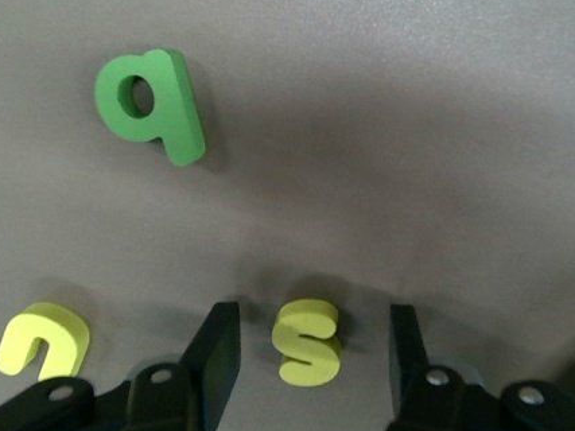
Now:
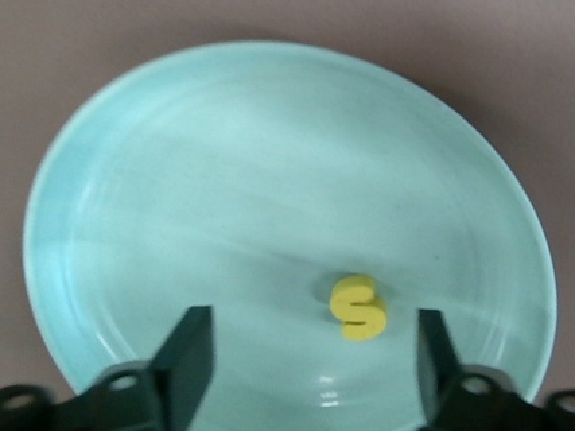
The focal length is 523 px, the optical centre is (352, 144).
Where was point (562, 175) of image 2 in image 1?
out of view
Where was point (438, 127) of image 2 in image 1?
out of view
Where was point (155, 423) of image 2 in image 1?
on the gripper
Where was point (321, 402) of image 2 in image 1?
out of view
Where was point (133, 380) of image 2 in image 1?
on the gripper
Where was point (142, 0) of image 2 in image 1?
out of view
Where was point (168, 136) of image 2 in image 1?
out of view
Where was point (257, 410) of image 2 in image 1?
out of view
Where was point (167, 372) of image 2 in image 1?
on the gripper
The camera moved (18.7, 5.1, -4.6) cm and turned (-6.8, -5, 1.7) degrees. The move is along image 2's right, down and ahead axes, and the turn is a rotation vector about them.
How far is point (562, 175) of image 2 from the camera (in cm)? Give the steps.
Match in image 1: out of view, so can't triangulate
Depth by eye ≈ 18.9 cm
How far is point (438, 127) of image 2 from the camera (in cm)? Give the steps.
Match in image 1: out of view, so can't triangulate
Depth by eye ≈ 17.4 cm
